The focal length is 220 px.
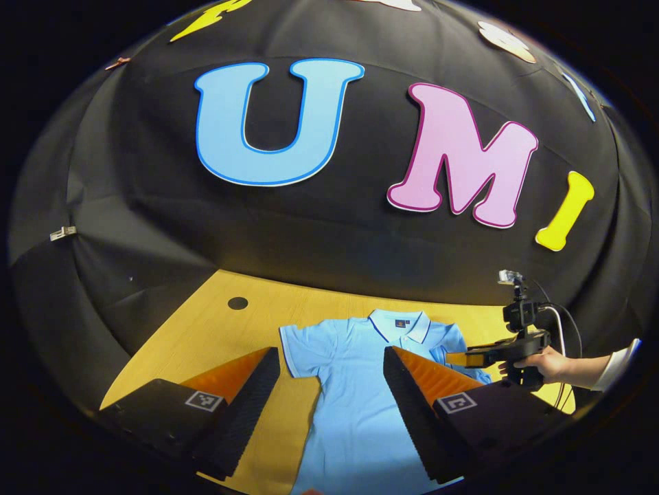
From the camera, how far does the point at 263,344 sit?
1.393 feet

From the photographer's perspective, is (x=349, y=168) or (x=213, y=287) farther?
(x=213, y=287)

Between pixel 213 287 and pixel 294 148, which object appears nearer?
pixel 294 148

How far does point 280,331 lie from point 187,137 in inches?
20.50

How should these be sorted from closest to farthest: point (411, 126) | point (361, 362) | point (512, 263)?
point (411, 126) → point (361, 362) → point (512, 263)

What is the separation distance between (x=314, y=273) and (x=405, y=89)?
54.0cm

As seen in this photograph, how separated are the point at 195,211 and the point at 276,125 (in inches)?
11.48

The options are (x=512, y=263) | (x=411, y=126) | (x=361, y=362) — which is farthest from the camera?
(x=512, y=263)

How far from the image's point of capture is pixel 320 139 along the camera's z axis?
1.139 ft

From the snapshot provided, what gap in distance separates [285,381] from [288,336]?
12.7cm

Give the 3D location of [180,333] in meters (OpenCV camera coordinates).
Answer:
(-0.343, 0.216, 0.383)

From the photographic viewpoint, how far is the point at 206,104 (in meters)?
0.289

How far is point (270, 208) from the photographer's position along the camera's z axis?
0.440 m

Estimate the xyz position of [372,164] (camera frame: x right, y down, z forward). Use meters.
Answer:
(0.077, -0.172, 0.375)

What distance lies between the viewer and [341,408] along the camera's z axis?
0.281 m

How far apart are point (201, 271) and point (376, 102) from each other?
0.683 metres

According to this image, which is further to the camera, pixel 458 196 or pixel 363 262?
pixel 363 262

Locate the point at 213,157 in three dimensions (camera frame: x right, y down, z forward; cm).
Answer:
(-22.6, -19.8, 35.6)

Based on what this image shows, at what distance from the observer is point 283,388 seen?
12.55 inches

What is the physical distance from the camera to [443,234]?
456mm

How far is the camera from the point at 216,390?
0.076m

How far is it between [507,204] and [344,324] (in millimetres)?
525

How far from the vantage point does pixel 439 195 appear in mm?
399
